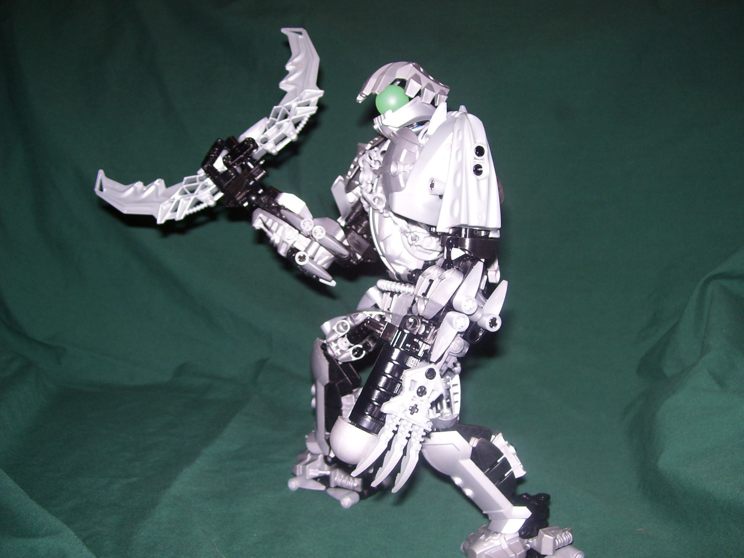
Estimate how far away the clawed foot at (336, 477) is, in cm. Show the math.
Edges: (293, 467), (362, 491)
Physical size: about 4.4 cm
Size in the image = sqrt((362 - 293)^2 + (491 - 467)^2) = 73 px
Focal length: about 770 px
Depth = focal length * physical size / size in the image = 770 * 4.4 / 73 = 46.4 cm
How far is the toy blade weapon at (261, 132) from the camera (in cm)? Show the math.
Edges: (115, 208), (316, 52)
Physical size: about 13.6 cm
Size in the image = sqrt((316 - 115)^2 + (208 - 52)^2) = 254 px
Depth = focal length * physical size / size in the image = 770 * 13.6 / 254 = 41.2 cm
